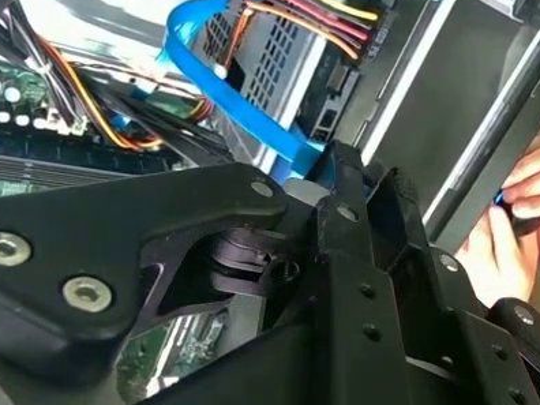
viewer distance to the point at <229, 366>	2.9 inches
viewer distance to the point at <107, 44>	12.9 inches
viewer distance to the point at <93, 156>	12.8 inches
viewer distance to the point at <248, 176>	4.6 inches
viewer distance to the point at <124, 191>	3.7 inches
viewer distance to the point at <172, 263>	3.8 inches
